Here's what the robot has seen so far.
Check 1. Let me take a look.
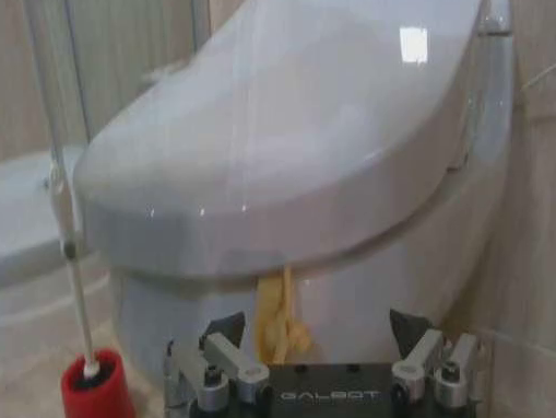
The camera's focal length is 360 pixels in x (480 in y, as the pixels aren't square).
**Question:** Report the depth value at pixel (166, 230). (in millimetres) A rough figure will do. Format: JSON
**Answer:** {"answer_mm": 254}

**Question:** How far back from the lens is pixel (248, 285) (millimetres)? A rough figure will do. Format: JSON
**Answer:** {"answer_mm": 257}

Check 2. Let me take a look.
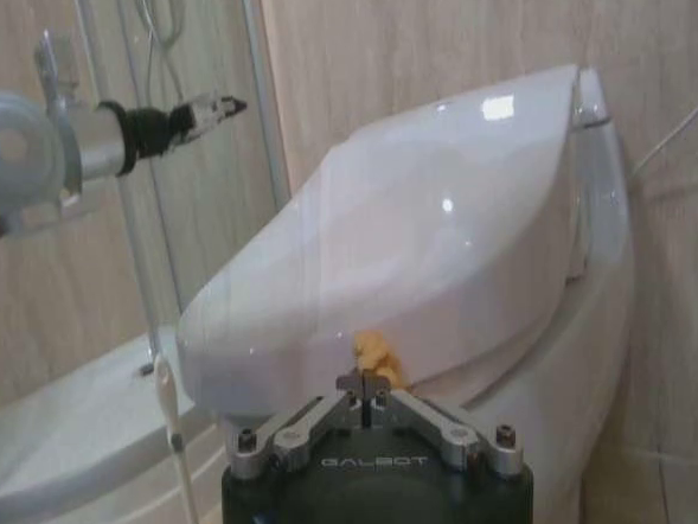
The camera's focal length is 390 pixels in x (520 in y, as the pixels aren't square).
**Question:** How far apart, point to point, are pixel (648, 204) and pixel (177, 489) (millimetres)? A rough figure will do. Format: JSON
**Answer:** {"answer_mm": 988}

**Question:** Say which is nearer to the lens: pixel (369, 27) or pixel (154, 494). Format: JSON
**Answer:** {"answer": "pixel (154, 494)"}

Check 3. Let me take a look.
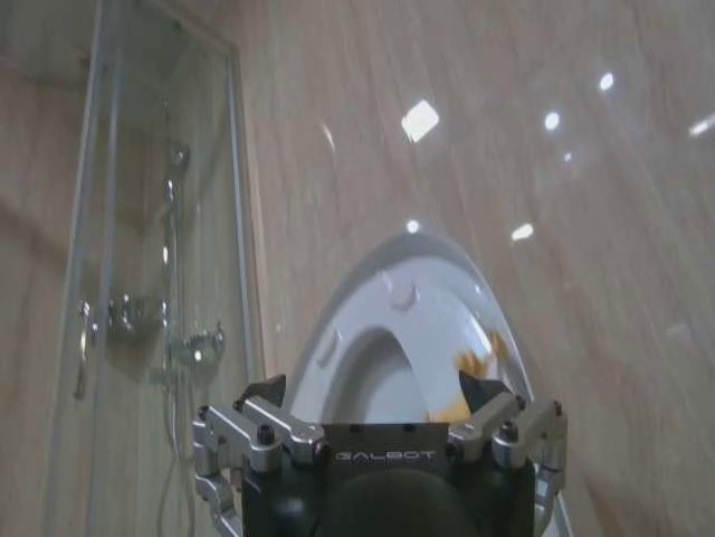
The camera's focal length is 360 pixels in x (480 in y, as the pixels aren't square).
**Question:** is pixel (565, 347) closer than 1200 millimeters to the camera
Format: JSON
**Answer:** {"answer": true}

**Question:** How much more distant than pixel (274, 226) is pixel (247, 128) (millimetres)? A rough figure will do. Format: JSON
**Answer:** {"answer_mm": 196}

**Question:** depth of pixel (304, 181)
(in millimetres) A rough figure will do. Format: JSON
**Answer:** {"answer_mm": 1040}

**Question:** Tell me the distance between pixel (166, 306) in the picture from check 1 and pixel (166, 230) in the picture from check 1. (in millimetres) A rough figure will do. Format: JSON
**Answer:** {"answer_mm": 53}

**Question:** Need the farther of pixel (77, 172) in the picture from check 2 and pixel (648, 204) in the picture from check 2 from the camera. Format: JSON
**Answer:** {"answer": "pixel (648, 204) in the picture from check 2"}

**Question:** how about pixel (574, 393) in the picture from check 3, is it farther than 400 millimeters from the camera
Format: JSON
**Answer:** {"answer": true}

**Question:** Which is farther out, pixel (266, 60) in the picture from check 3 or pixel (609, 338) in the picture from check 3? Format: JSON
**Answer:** {"answer": "pixel (266, 60) in the picture from check 3"}

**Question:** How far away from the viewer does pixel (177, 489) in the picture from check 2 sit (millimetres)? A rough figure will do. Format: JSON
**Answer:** {"answer_mm": 773}

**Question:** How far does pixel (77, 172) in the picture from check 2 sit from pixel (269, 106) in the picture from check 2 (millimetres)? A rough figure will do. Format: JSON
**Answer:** {"answer_mm": 741}

